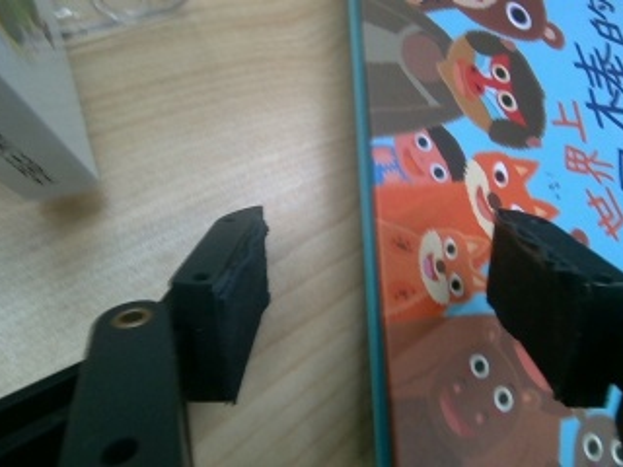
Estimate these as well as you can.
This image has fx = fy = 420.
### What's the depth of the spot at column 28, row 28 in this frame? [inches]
3.2

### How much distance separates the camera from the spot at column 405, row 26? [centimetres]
12.8

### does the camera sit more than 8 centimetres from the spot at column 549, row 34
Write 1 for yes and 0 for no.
1

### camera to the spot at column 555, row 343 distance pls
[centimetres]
7.1

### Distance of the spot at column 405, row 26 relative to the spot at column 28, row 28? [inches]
3.8

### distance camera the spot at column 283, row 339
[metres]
0.111

